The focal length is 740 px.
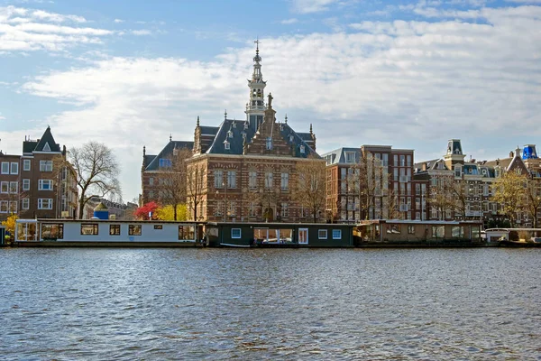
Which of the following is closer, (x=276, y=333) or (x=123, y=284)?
(x=276, y=333)

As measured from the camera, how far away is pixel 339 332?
1233 inches

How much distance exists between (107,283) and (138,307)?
11546 mm

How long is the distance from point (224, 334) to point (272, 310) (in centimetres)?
667

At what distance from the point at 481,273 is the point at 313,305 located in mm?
26906

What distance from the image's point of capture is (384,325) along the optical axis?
3319cm

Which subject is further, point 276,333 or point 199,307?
point 199,307

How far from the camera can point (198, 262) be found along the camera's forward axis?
69.1m

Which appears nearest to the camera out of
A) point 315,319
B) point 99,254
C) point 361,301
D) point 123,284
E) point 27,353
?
point 27,353

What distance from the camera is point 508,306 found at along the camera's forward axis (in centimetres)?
4009

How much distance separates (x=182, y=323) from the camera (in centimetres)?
3338

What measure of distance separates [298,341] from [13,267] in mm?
37833

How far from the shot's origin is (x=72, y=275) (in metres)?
54.2

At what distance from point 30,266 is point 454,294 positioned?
34.8m

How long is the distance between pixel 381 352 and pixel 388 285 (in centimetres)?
2265

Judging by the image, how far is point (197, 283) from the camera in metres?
49.5

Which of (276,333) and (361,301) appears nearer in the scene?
(276,333)

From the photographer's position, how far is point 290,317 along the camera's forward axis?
35.2m

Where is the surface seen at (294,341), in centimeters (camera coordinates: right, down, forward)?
(94, 635, 2938)

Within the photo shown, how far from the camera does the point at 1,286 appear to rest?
46312mm

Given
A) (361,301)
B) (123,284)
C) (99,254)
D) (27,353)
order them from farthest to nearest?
(99,254)
(123,284)
(361,301)
(27,353)

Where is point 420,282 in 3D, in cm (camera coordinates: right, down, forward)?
(1046, 713, 5188)

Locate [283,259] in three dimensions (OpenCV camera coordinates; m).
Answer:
(1.31, 7.89, 74.44)
